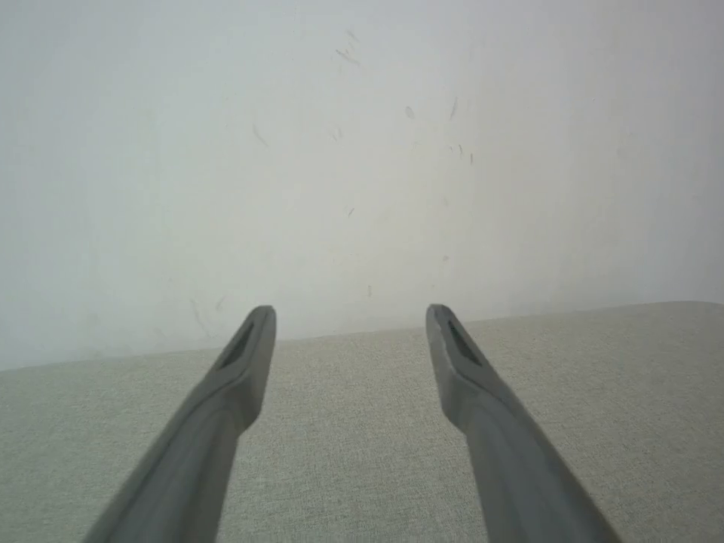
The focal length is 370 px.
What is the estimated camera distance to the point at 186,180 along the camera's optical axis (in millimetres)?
480

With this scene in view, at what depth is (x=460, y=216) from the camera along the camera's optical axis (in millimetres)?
570

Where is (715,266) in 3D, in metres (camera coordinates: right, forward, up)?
(0.701, 0.708, 0.009)

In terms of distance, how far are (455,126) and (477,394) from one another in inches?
20.20

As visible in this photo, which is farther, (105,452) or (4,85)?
(4,85)

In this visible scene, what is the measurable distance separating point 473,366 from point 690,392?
36.0 cm

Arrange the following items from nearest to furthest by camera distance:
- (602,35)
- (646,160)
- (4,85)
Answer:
(4,85), (602,35), (646,160)

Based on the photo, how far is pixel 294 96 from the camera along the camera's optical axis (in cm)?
46.7

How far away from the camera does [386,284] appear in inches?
23.19

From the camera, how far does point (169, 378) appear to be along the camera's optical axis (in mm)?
362

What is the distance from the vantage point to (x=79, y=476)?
0.842ft

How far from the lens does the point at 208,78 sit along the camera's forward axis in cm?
44.2

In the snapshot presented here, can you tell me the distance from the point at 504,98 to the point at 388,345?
0.385 meters

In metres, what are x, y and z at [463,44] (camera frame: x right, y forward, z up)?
(0.134, 0.479, 0.302)

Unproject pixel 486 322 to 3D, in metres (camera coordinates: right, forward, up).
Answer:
(0.148, 0.446, -0.061)

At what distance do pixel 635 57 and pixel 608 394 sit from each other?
1.686ft

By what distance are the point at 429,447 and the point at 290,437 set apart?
4.04 inches

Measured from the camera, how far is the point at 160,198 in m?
0.482

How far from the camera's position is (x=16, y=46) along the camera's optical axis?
15.49 inches

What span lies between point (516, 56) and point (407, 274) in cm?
34.4

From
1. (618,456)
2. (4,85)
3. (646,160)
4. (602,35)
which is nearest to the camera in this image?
(618,456)

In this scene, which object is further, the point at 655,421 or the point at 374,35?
the point at 374,35

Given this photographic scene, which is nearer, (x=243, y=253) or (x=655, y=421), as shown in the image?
(x=655, y=421)
